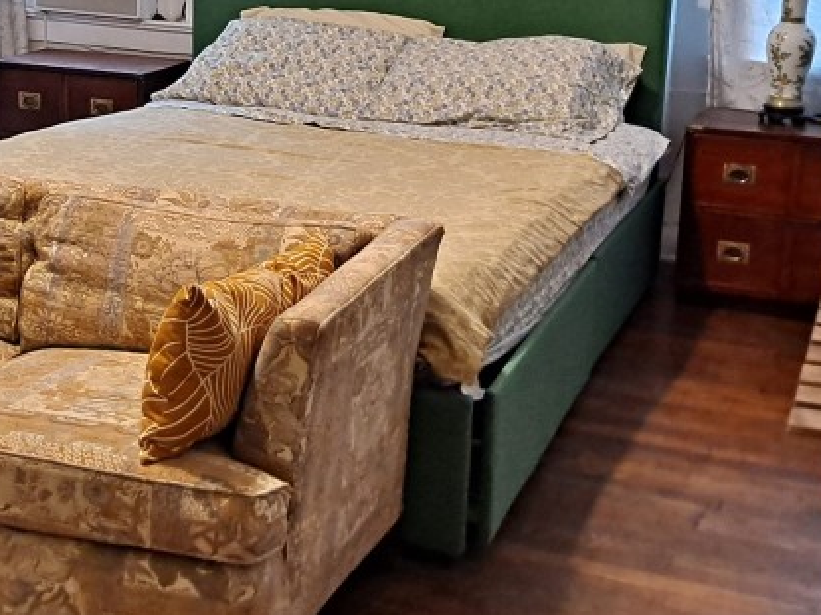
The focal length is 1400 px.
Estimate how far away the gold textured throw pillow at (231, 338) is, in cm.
206.1
